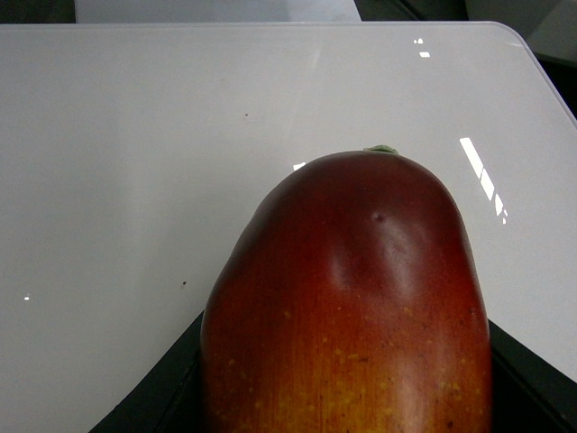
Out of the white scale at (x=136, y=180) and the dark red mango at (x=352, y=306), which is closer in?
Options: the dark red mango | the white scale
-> the dark red mango
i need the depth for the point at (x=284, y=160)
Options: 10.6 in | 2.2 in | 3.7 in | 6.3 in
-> 6.3 in
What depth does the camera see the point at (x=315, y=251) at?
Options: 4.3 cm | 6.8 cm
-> 6.8 cm
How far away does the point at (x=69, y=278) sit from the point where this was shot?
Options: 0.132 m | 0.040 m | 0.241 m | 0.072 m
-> 0.132 m
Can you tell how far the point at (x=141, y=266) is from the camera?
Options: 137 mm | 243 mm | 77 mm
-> 137 mm
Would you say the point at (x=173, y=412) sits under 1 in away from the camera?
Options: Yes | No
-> No
